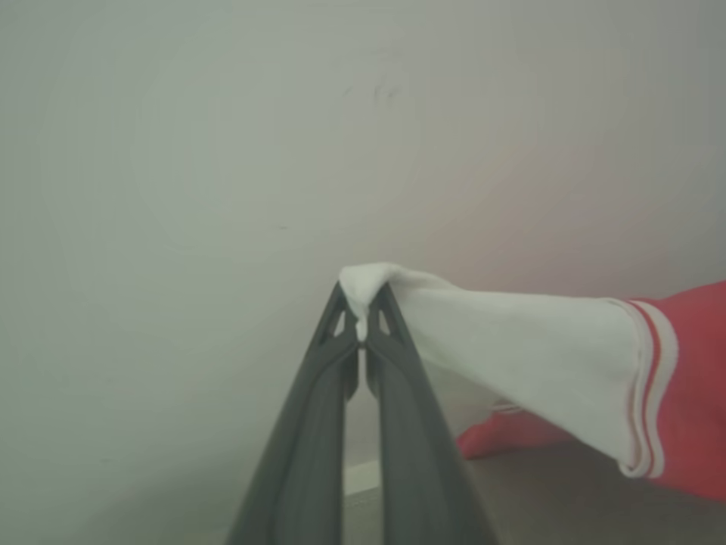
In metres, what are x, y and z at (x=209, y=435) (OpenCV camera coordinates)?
(-0.172, 0.182, 0.420)

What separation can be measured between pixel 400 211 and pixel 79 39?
0.274 metres

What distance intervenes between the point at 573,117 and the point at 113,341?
474mm

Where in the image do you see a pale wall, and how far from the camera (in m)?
(120, 152), 0.293 m

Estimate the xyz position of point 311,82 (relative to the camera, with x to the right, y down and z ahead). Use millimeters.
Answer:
(-40, -147, 280)

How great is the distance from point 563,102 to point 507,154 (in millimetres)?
61

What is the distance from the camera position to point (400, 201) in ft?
1.067

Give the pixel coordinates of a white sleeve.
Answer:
(521, 349)

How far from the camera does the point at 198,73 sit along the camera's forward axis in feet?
0.895

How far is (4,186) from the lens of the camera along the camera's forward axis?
0.297 meters

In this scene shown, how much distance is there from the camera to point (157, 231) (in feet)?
1.060

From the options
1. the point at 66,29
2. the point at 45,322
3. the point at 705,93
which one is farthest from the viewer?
the point at 45,322

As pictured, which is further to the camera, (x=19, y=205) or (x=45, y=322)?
(x=45, y=322)

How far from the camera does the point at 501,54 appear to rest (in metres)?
0.279

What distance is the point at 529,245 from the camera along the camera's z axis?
0.352 meters

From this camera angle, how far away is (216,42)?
265 mm

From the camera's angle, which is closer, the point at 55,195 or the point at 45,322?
the point at 55,195

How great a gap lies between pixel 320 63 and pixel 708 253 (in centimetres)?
43.9

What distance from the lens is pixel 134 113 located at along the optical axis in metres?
0.282
